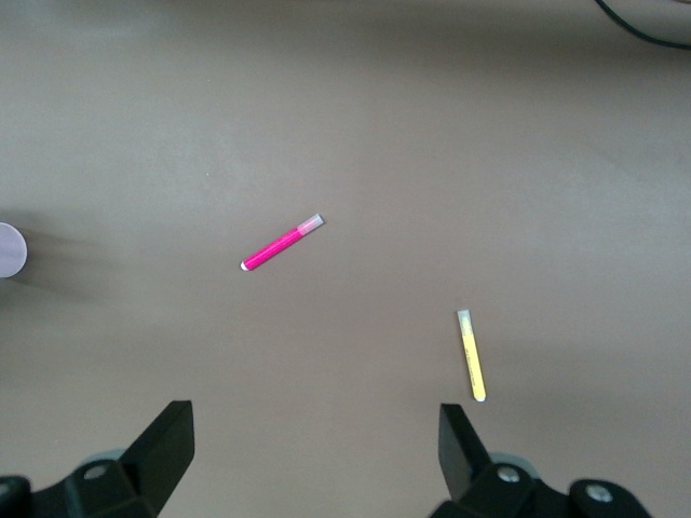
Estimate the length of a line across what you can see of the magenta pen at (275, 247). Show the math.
Actual size ≈ 13.5 cm
Edge pixels: (242, 269), (320, 218)
Apparent size = √((320 - 242)² + (269 - 218)²) = 93 px
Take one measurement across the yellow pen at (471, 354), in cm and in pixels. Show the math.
Actual size ≈ 13.5 cm
Edge pixels: (463, 310), (480, 401)
Apparent size = √((480 - 463)² + (401 - 310)²) = 93 px
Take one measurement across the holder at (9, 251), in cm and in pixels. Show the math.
Actual size ≈ 7.0 cm
Edge pixels: (14, 228), (14, 275)
Apparent size = 275 - 228 = 47 px
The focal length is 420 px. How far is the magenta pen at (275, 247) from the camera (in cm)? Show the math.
Depth = focal length × actual size / apparent size = 420 × 13.5 / 93 = 61.0 cm
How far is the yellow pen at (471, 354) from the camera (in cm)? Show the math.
Depth = focal length × actual size / apparent size = 420 × 13.5 / 93 = 61.0 cm
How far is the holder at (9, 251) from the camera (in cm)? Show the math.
Depth = focal length × actual size / apparent size = 420 × 7.0 / 47 = 62.6 cm
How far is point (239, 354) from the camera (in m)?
0.615
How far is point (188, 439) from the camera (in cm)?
14.5
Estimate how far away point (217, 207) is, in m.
0.607
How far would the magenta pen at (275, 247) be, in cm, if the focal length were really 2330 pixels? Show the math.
Depth = focal length × actual size / apparent size = 2330 × 13.5 / 93 = 338.2 cm
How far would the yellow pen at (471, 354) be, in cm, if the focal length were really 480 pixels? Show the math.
Depth = focal length × actual size / apparent size = 480 × 13.5 / 93 = 69.7 cm
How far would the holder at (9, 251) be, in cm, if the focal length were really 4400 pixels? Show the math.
Depth = focal length × actual size / apparent size = 4400 × 7.0 / 47 = 655.3 cm
